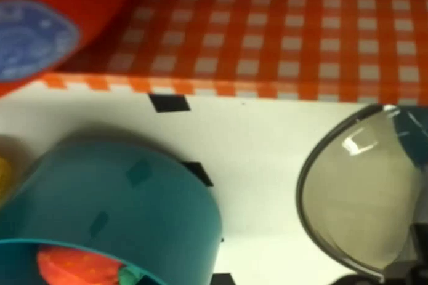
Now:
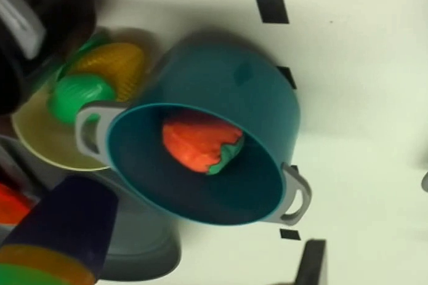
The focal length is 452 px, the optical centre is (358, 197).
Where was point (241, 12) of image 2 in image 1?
[131, 105]
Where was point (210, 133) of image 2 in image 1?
[103, 255]
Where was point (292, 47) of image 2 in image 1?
[201, 137]
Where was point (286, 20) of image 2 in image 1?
[187, 107]
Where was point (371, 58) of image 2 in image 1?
[301, 143]
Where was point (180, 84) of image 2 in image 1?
[36, 206]
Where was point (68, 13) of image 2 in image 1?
out of view
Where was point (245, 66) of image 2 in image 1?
[136, 169]
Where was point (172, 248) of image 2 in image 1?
out of view
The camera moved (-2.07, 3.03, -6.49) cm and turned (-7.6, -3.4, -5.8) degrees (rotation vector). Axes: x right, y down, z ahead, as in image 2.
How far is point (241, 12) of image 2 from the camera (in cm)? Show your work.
Same point in image 1: (131, 105)
Lens distortion: small
Corrected for the turn = (131, 105) rotated by (7.6, 3.4, 5.8) degrees = (169, 22)
Shift in x = 169 - 241 = -72 px
Pixels from centre = 169 - 358 = -189 px
Depth = (focal length * move right - pixels from centre * move ahead) / shift = (452 * (-2.07) - (-189) * (-6.49)) / (-72) = (-935.64 - 1226.61) / (-72) = -2162.25 / (-72) = 30.0 cm
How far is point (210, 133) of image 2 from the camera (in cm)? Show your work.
Same point in image 1: (103, 255)
Lens distortion: small
Corrected for the turn = (103, 255) rotated by (7.6, 3.4, 5.8) degrees = (137, 170)
Shift in x = 137 - 210 = -73 px
Pixels from centre = 137 - 358 = -221 px
Depth = (focal length * move right - pixels from centre * move ahead) / shift = (452 * (-2.07) - (-221) * (-6.49)) / (-73) = (-935.64 - 1434.29) / (-73) = -2369.93 / (-73) = 32.5 cm
